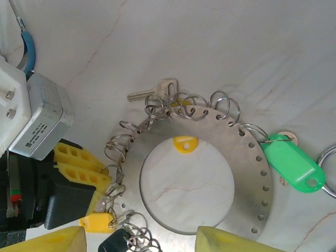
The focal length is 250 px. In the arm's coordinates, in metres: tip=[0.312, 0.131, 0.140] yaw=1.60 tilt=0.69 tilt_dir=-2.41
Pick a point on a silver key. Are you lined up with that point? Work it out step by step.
Silver key: pixel (154, 91)
Spot straight below the gripper: (212, 195)
Gap right in the image ≈ -0.052 m
Gap up in the image ≈ 0.094 m
Image right, in the arm's axes = (cos(yaw), sin(yaw)) = (cos(1.60), sin(1.60)) = (-0.029, 1.000)
Image up, in the arm's axes = (-sin(yaw), cos(yaw)) = (-1.000, -0.029)
Move = gap right * image right + gap up * image up = -0.052 * (-0.029, 1.000) + 0.094 * (-1.000, -0.029) = (-0.092, -0.055) m
Target = tip + move = (0.312, 0.131) + (-0.092, -0.055) = (0.220, 0.076) m
Length of the move = sqrt((-0.092)^2 + (-0.055)^2) = 0.107 m
Lined up (within 0.02 m)? 0.107 >= 0.02, so no
